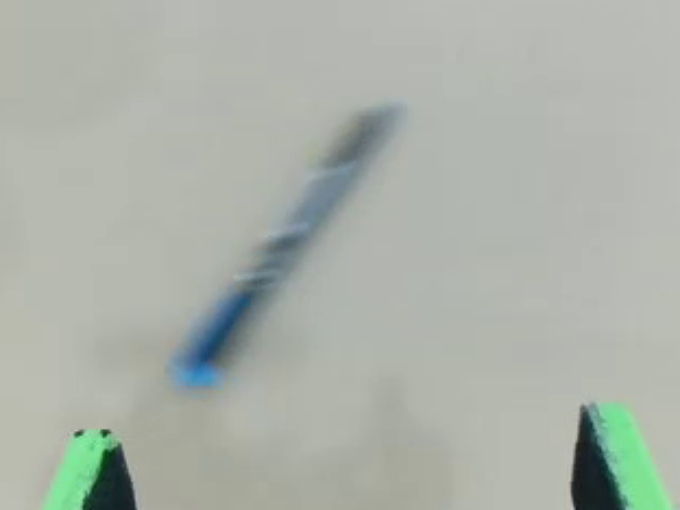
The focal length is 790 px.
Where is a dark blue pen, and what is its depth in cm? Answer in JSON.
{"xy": [195, 367], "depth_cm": 29.2}
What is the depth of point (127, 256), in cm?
29.8
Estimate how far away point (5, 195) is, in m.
0.291
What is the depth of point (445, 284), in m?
0.326
